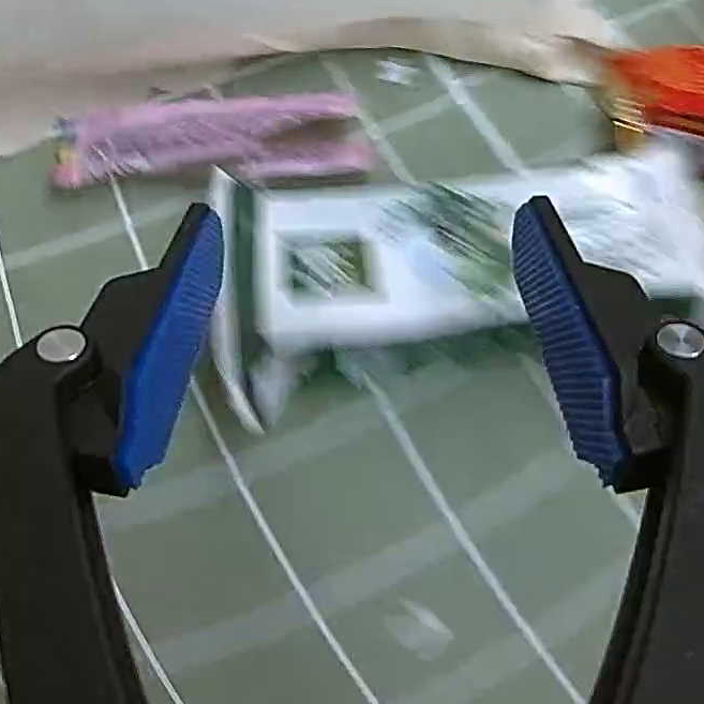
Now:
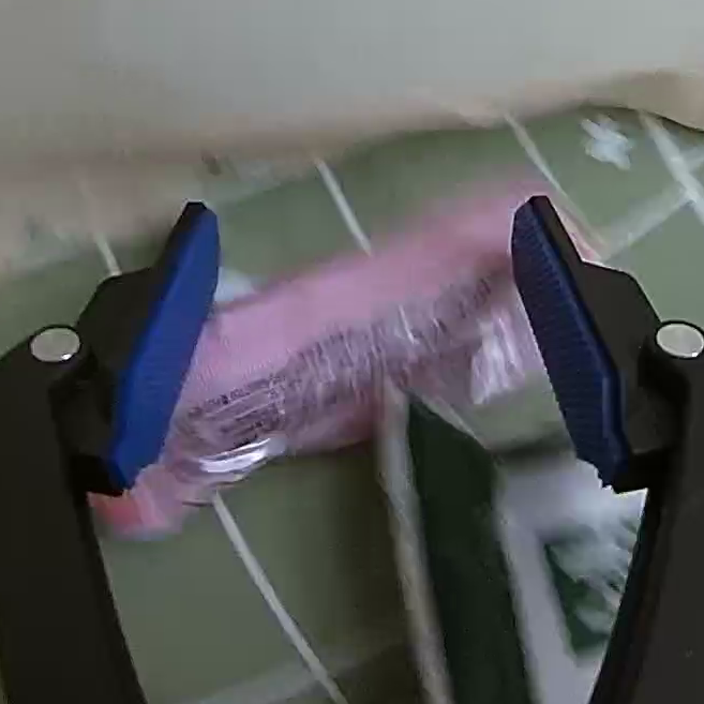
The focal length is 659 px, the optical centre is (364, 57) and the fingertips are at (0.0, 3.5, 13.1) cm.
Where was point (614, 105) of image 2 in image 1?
[400, 48]
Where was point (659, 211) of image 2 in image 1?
[430, 111]
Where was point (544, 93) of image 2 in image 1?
[314, 33]
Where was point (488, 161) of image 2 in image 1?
[303, 76]
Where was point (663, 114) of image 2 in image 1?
[438, 52]
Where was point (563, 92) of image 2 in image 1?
[334, 32]
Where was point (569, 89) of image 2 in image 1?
[337, 29]
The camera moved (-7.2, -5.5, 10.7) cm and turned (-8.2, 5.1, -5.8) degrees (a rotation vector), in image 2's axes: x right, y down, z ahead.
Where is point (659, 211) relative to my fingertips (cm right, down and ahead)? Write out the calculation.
Match in image 1: (430, 111)
Lens distortion: too large to triangulate
Depth ~ 15.4 cm
Right of the camera ~ 7.6 cm
Down from the camera ~ 4.0 cm
Offset = (right, down, depth) - fingertips = (7.6, 4.0, 15.4) - (0.0, 3.5, 13.1) = (7.6, 0.5, 2.3) cm
Between the fingers? no
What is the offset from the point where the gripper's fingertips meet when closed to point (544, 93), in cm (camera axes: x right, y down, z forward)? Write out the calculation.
Match in image 1: (314, 33)
Lens distortion: small
With the camera's turn undone = (314, 33) rotated by (8.2, -5.1, 5.8) degrees = (261, -71)
Disparity in x = 261 - 544 = -283 px
Pixels from centre = 261 - 364 = -103 px
Depth = (focal length * move right - pixels from centre * move ahead) / disparity = (659 * (-7.2) - (-103) * 10.7) / (-283) = (-4744.8 - (-1102.1)) / (-283) = -3642.7 / (-283) = 12.9 cm
Right of the camera = (x - centre x) * depth / focal length = (544 - 364) * 12.9 / 659 = 3.5 cm
Down from the camera = (y - centre y) * depth / focal length = (93 - 57) * 12.9 / 659 = 0.7 cm
Offset = (right, down, depth) - fingertips = (3.5, 0.7, 12.9) - (0.0, 3.5, 13.1) = (3.5, -2.8, -0.2) cm
Between the fingers? no
